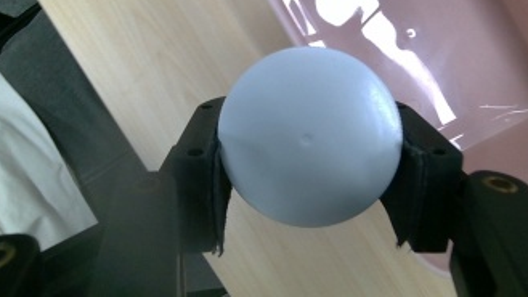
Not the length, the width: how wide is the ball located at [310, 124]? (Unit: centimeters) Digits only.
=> 4.3
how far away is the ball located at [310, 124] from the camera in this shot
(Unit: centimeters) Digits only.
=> 8.0
